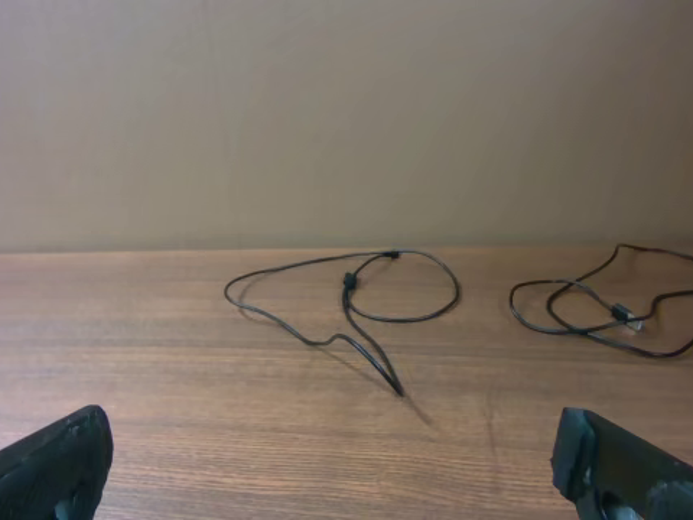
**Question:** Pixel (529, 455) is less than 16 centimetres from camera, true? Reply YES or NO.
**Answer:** NO

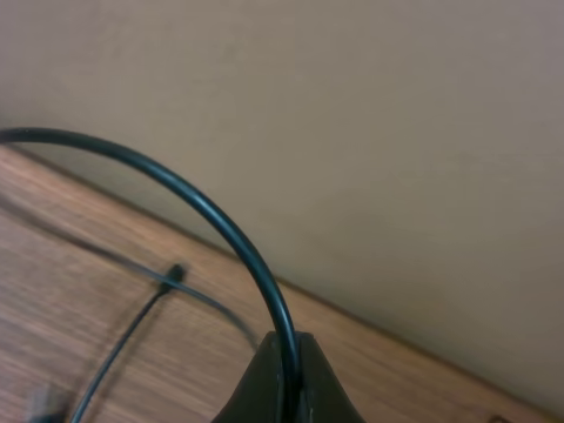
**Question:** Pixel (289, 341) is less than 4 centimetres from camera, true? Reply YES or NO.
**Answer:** NO

